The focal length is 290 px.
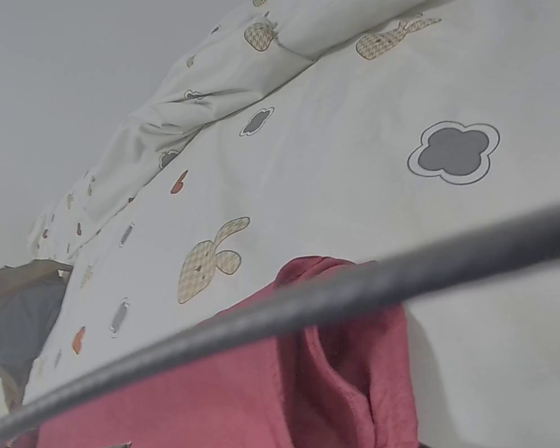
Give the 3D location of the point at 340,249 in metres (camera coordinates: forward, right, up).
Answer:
(0.147, 0.030, -0.012)

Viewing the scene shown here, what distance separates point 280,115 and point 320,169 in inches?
4.88

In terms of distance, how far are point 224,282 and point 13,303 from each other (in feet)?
2.326

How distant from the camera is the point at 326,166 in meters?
0.196

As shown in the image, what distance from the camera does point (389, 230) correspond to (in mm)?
136

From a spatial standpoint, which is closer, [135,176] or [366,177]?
[366,177]

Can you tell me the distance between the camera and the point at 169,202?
0.372m

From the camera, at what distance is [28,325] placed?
53.0 centimetres

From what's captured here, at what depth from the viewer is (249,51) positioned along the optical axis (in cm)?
32.4

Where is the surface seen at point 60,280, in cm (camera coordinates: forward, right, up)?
(64.3, -58.2, -11.9)

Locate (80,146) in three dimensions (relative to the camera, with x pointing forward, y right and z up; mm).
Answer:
(1066, -799, 358)

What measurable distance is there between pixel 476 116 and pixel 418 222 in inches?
2.95

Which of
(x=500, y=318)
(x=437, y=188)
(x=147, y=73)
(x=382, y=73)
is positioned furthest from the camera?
(x=147, y=73)

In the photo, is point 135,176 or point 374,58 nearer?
point 374,58

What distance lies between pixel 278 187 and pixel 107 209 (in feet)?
1.873

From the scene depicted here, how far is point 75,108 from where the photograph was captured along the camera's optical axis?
94.7 cm

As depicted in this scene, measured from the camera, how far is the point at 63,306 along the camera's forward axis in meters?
0.560

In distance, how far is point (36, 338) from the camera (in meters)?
0.537

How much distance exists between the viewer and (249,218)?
0.218 metres

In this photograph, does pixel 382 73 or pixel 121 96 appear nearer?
pixel 382 73

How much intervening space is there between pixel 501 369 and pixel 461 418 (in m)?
0.021

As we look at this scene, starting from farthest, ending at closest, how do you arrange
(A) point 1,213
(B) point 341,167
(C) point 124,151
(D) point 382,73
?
1. (A) point 1,213
2. (C) point 124,151
3. (D) point 382,73
4. (B) point 341,167

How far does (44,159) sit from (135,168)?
3.121 ft
